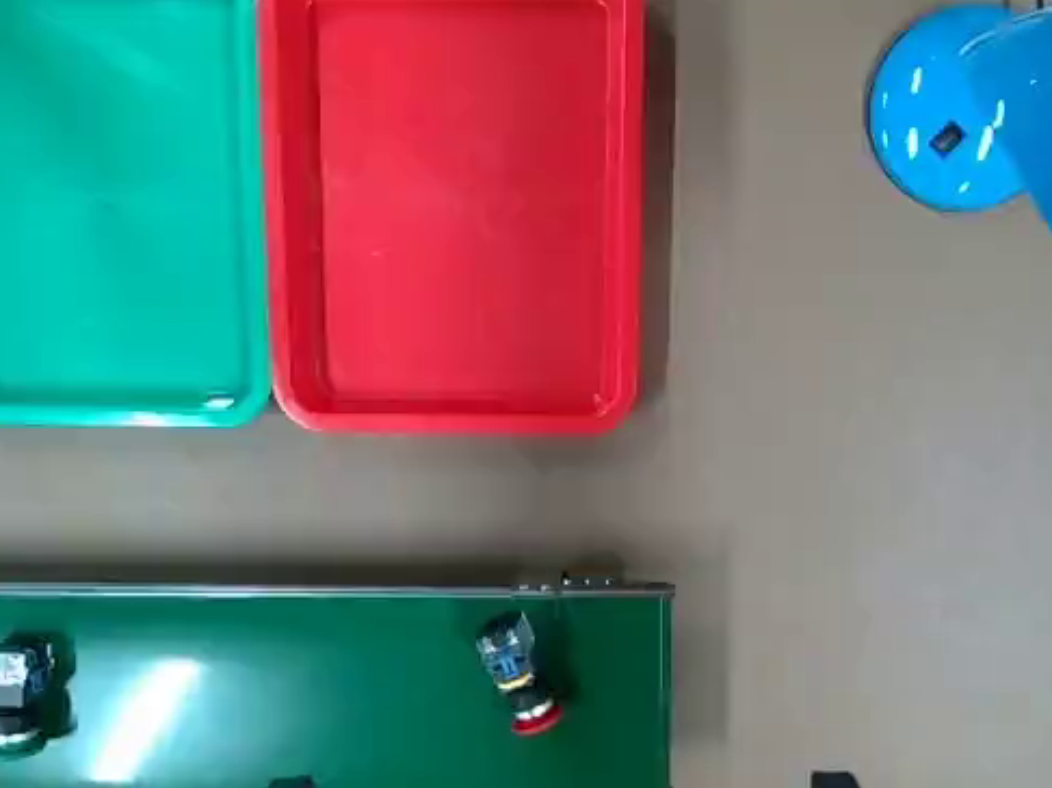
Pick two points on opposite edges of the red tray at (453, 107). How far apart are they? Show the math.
Real span ≈ 25.9 cm
Edge pixels: (267, 197), (639, 197)
Span in the image = 639 - 267 = 372 px
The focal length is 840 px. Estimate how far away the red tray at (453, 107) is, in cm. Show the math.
Depth = focal length · real span / span in the image = 840 · 25.9 / 372 = 58.5 cm
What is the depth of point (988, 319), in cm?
62.1
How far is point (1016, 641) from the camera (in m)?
0.657
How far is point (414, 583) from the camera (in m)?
0.655
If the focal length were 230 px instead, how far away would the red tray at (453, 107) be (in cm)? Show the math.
Depth = focal length · real span / span in the image = 230 · 25.9 / 372 = 16.0 cm
